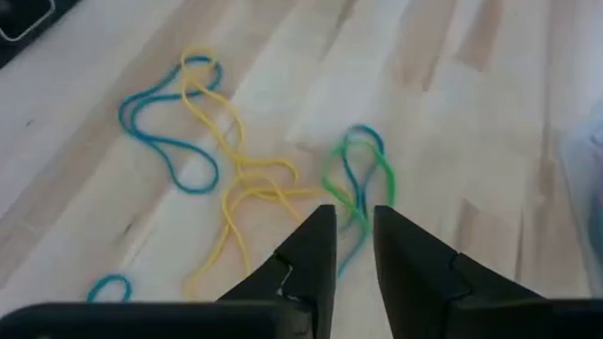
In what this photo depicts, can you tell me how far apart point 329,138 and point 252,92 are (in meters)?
0.065

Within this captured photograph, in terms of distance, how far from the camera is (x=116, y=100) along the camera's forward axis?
0.846 ft

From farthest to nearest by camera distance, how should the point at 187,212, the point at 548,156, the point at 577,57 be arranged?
the point at 577,57 > the point at 548,156 > the point at 187,212

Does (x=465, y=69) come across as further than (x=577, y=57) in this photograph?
No

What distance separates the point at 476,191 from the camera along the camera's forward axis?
260 millimetres

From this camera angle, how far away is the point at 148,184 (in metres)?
0.235

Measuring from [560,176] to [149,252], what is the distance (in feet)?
0.954

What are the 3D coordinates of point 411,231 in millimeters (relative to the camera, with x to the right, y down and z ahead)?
(25, 14, 86)

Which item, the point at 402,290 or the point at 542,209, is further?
the point at 542,209

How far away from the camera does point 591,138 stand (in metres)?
0.293

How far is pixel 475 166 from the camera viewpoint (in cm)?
27.0

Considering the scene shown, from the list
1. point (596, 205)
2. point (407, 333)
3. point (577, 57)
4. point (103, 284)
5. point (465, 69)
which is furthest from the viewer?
point (577, 57)

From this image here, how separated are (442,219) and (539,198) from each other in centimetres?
8.2

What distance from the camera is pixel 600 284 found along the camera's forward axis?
0.773 feet

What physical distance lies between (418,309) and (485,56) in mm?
315

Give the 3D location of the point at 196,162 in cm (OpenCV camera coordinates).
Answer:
(-6.6, -0.5, 24.5)

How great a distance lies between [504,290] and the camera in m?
0.061

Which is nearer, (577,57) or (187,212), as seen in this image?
(187,212)

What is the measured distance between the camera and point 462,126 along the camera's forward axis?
285mm

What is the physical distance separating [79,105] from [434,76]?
0.261m

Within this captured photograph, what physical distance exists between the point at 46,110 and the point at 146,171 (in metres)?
0.079

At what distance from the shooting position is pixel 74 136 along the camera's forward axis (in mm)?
243

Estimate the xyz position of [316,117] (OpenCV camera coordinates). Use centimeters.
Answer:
(1.1, -3.8, 27.2)
